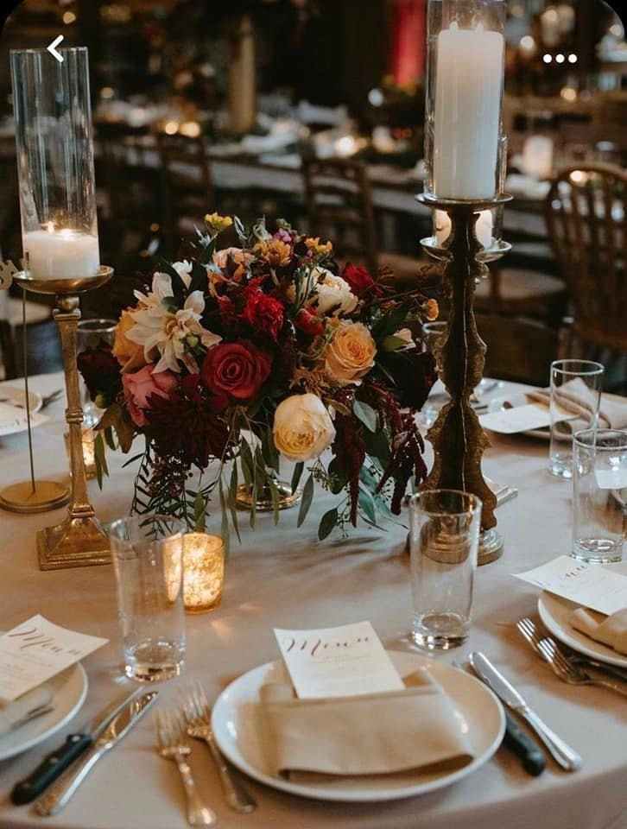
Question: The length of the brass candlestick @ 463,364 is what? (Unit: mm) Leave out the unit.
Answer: 396

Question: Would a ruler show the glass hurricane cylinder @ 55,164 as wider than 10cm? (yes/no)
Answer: no

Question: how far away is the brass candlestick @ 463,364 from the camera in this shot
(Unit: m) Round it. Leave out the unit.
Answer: 1.85

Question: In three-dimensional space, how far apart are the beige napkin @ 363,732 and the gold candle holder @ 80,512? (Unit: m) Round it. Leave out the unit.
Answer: 0.54

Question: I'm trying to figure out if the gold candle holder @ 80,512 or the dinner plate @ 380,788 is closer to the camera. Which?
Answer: dinner plate

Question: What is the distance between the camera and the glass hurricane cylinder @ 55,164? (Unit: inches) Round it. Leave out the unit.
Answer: 73

